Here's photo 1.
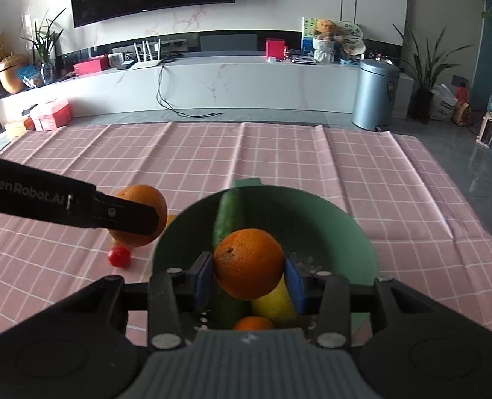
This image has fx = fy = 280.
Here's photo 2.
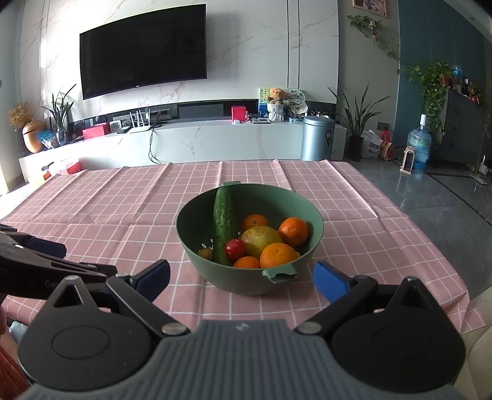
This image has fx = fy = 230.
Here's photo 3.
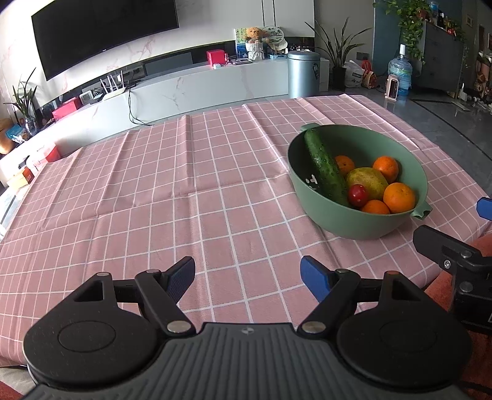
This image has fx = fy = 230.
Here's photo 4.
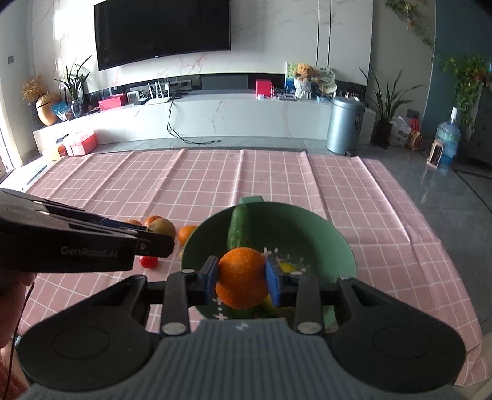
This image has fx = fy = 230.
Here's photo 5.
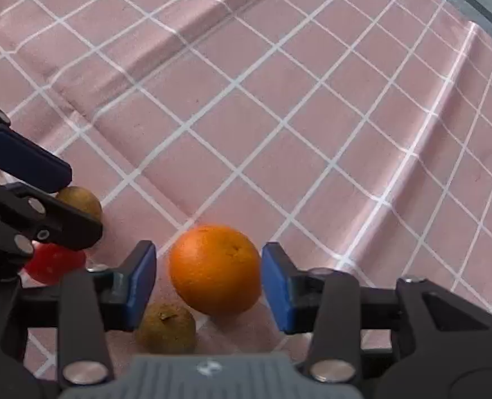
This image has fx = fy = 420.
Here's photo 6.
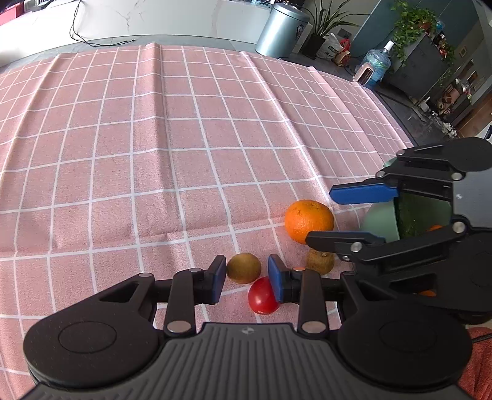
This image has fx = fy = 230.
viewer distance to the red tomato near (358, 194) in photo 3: 0.252 meters
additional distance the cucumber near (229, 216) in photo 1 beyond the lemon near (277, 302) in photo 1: 0.051 meters
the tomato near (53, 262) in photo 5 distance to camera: 0.171 meters
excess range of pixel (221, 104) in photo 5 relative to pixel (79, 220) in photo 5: 0.084 meters
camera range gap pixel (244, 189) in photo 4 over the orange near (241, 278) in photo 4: 0.350 meters
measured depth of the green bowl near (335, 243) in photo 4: 0.272 meters
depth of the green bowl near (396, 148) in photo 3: 0.289 meters
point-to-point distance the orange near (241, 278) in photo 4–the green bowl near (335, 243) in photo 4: 0.182 meters
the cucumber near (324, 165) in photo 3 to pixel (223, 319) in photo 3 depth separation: 0.062 meters
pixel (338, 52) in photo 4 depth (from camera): 1.459 meters
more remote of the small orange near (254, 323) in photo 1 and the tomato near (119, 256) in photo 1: the tomato
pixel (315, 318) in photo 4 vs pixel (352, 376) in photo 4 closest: pixel (352, 376) in photo 4
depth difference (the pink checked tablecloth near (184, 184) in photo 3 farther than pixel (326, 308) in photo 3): 0.304 meters
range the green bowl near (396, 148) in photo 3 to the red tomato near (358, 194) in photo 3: 0.127 meters
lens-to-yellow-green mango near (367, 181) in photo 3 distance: 0.266 meters
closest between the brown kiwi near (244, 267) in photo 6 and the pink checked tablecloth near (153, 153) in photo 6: the brown kiwi
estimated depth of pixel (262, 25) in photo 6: 1.245 meters
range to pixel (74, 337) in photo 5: 0.067 meters
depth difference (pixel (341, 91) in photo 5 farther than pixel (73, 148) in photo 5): 0.059 meters
